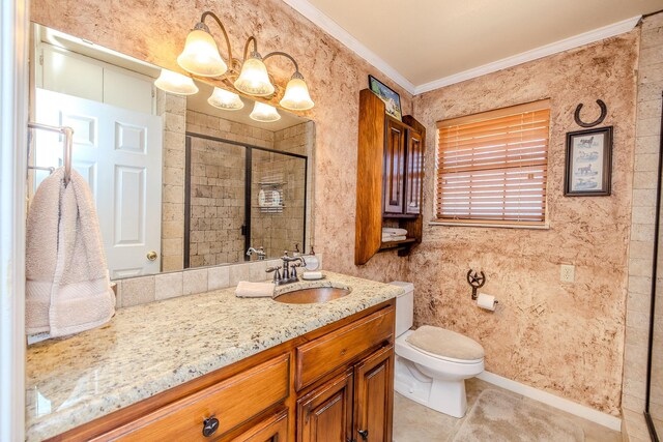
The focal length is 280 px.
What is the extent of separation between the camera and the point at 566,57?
1.94m

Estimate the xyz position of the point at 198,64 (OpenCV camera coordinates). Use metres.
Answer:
(-0.54, -0.64, 1.15)

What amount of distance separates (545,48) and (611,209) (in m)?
1.20

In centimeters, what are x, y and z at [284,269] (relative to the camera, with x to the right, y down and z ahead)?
(-24, 25, 145)

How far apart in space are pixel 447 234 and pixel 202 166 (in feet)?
6.66

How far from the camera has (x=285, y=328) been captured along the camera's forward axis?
0.87 m

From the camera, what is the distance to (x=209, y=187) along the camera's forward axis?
4.21 feet

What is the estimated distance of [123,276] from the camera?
106 cm

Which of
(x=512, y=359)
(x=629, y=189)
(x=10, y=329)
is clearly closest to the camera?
(x=10, y=329)

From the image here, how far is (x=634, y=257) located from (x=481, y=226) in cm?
86

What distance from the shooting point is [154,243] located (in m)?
1.14

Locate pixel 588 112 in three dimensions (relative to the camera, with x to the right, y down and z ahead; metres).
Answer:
(1.70, -0.72, 1.86)

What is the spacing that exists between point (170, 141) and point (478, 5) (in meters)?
1.81

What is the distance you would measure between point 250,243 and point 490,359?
6.91 feet

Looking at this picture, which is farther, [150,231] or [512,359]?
[512,359]

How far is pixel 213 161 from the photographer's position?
1.30m

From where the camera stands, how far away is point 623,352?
1741mm

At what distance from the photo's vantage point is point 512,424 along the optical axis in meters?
1.77

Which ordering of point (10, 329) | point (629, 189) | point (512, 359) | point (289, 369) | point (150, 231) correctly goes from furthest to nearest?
1. point (512, 359)
2. point (629, 189)
3. point (150, 231)
4. point (289, 369)
5. point (10, 329)

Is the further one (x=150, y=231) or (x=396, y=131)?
(x=396, y=131)

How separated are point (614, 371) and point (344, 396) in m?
1.88

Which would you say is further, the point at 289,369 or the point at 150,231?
the point at 150,231

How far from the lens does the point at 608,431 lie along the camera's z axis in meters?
1.75
